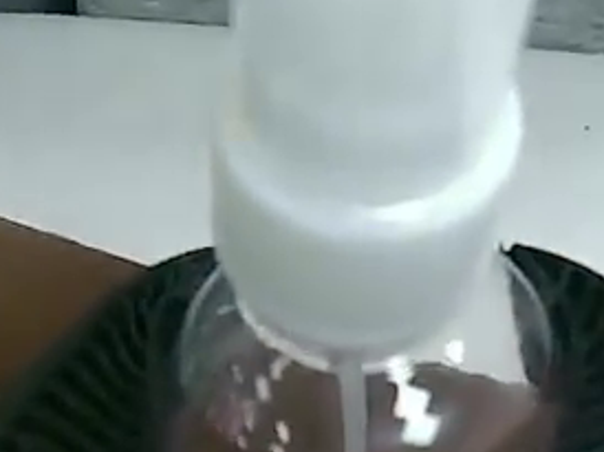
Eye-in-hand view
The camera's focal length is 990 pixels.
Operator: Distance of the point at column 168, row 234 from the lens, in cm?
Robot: approximately 23.1 centimeters
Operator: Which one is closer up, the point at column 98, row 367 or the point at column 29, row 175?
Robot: the point at column 98, row 367
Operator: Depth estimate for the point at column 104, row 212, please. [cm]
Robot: approximately 23.7 centimeters
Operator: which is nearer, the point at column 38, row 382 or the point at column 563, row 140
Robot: the point at column 38, row 382
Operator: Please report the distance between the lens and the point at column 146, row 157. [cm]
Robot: approximately 24.8 centimeters
